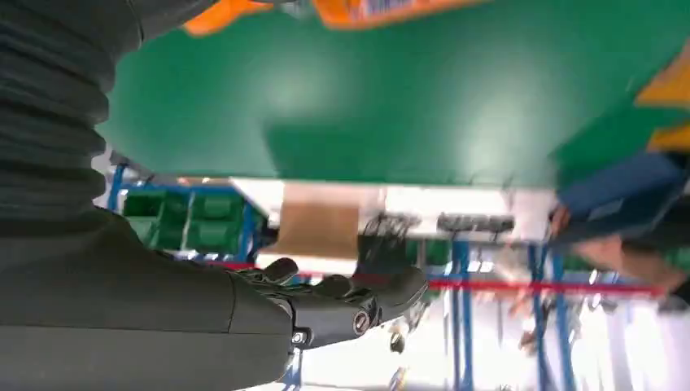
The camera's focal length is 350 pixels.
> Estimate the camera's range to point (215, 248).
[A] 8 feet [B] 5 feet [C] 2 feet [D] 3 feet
A
